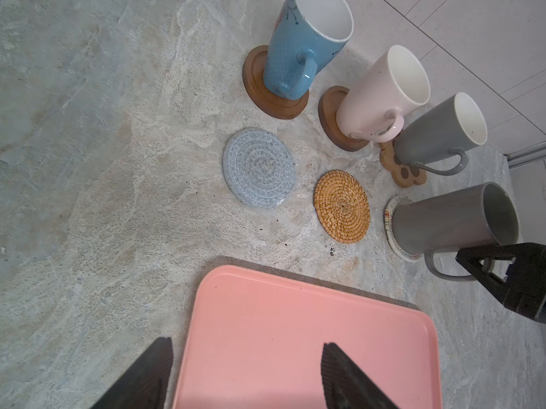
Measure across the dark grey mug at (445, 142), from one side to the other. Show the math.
Real span ~ 10.0 cm
Opposite edges: (424, 113), (464, 168)
Span in pixels = sqrt((464 - 424)**2 + (168 - 113)**2) = 68 px
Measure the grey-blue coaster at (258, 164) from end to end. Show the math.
Real span ~ 10.2 cm
Opposite edges: (229, 140), (286, 196)
Span in pixels = sqrt((286 - 229)**2 + (196 - 140)**2) = 80 px
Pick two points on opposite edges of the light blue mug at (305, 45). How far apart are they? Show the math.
Real span ~ 7.8 cm
Opposite edges: (272, 34), (334, 56)
Span in pixels = sqrt((334 - 272)**2 + (56 - 34)**2) = 66 px
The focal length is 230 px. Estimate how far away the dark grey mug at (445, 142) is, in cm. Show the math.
Distance from the camera = focal length * real span / span in pixels = 230 * 10.0 / 68 = 33.8 cm
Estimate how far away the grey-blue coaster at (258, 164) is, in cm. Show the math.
Distance from the camera = focal length * real span / span in pixels = 230 * 10.2 / 80 = 29.3 cm
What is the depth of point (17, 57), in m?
0.230
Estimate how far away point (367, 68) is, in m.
0.464
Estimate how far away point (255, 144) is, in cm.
31.0
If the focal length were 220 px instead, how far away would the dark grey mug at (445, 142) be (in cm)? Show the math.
Distance from the camera = focal length * real span / span in pixels = 220 * 10.0 / 68 = 32.4 cm
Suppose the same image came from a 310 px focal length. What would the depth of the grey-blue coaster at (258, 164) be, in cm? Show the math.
Distance from the camera = focal length * real span / span in pixels = 310 * 10.2 / 80 = 39.5 cm
